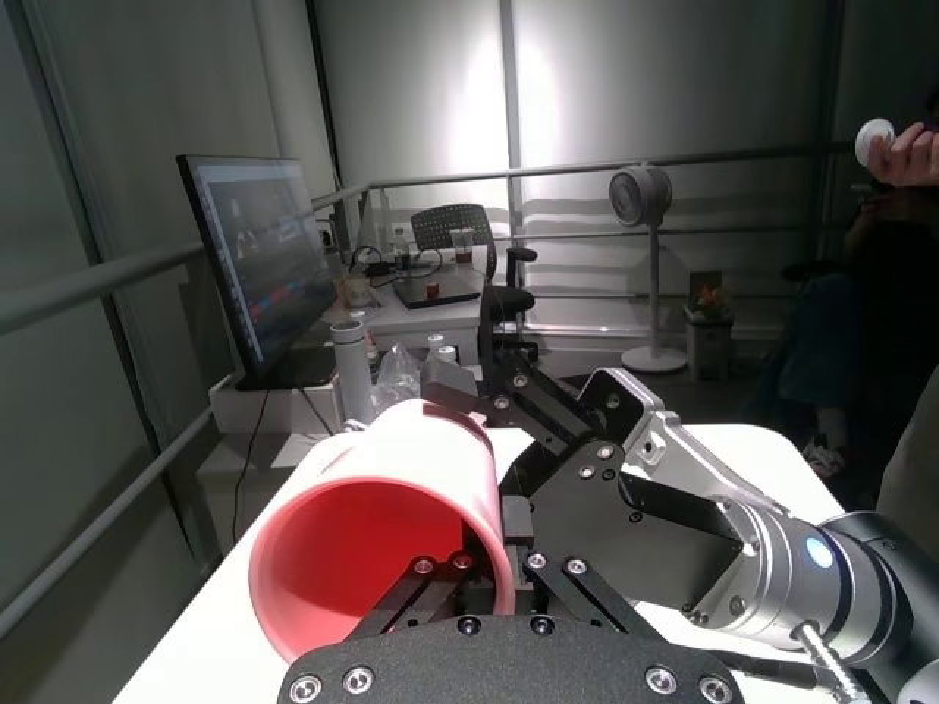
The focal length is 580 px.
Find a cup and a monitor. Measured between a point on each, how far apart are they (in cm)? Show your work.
Cup: at (360, 499), depth ≈ 20.7 cm
Monitor: at (250, 204), depth ≈ 108.7 cm
Offset in the image plane ≈ 49.6 cm
Depth offset = 108.7 − 20.7 = 88.0 cm
Distance = √(offset in the image plane² + depth offset²) = √(49.6² + 88.0²) = 101.0 cm
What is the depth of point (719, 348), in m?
2.716
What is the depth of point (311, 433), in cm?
119.3
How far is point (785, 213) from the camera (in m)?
2.980
